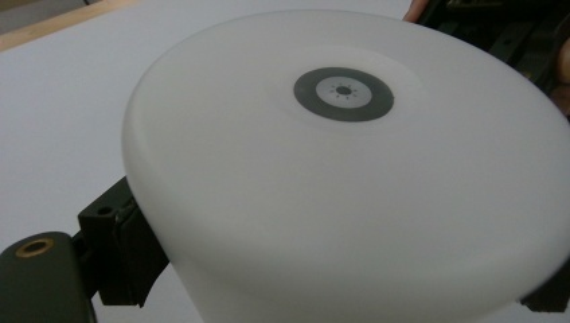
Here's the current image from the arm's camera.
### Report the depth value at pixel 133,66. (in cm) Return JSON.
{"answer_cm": 28.2}

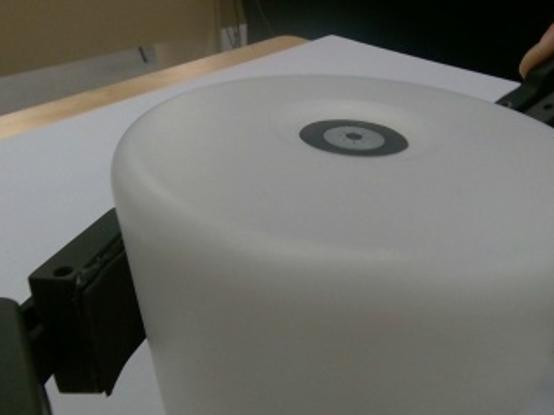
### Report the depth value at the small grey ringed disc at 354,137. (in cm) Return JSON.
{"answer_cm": 6.9}

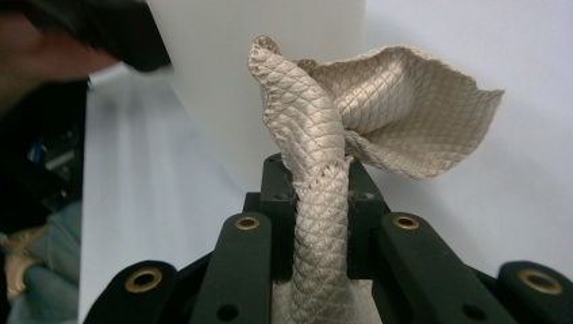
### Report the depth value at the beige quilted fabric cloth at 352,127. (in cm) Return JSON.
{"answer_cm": 9.9}

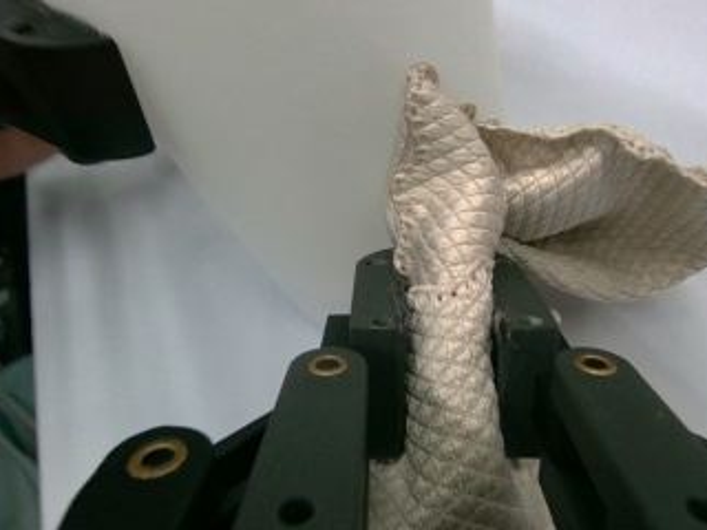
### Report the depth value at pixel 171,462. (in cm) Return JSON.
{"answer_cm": 5.8}

